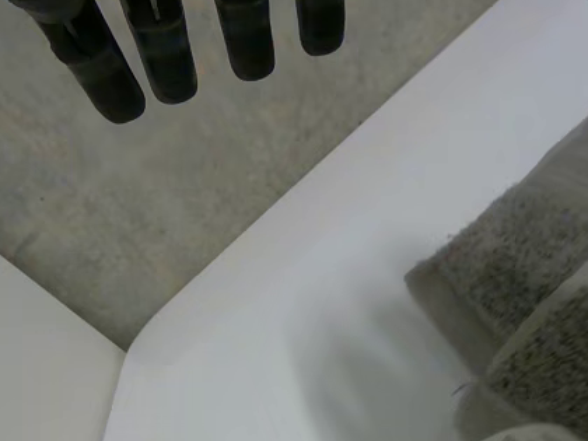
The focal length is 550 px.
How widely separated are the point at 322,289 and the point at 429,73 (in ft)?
0.943

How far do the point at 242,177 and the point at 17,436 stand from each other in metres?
0.295

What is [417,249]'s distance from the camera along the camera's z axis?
11.09 inches

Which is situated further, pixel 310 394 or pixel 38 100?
pixel 38 100

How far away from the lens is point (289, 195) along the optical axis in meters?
0.544

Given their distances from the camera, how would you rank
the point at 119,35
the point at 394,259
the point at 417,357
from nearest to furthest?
the point at 417,357, the point at 394,259, the point at 119,35

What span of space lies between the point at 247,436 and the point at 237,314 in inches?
5.56

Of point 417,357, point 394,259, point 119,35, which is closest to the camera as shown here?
point 417,357

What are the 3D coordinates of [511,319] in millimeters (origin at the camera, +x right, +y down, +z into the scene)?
(77, 35, 188)

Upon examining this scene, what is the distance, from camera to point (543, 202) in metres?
0.226

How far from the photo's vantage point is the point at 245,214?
1.850 ft

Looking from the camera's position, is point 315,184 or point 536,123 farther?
point 315,184

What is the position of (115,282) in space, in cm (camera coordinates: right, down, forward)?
(-17.8, 6.3, 56.2)

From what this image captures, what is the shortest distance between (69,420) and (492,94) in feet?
1.276

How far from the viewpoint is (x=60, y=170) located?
52.7 cm

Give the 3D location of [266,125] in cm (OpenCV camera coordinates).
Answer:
(-2.6, -9.2, 54.4)

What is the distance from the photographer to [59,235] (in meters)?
0.542

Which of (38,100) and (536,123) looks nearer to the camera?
(536,123)

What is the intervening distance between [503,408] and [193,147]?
430 millimetres

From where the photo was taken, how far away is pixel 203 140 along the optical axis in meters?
0.539

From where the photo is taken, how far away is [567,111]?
0.280 m

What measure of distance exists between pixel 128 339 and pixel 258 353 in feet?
0.970

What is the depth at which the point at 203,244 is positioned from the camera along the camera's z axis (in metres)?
0.566
